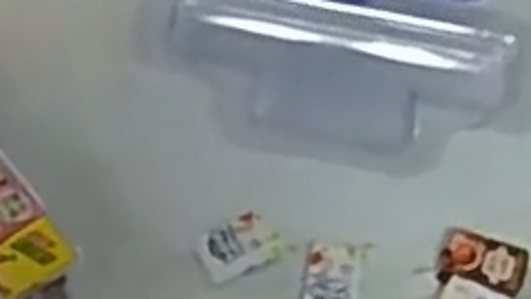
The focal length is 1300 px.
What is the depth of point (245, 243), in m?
0.402
